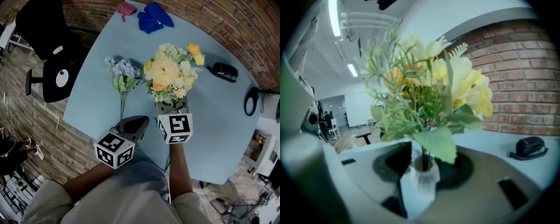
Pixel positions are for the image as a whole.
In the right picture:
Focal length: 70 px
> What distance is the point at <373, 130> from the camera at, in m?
2.451 meters
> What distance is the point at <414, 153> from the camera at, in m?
0.202 meters
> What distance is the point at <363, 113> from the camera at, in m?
3.116 meters
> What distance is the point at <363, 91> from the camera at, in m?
3.113 meters
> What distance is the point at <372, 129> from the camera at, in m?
2.558 meters
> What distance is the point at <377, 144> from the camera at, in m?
0.327 meters
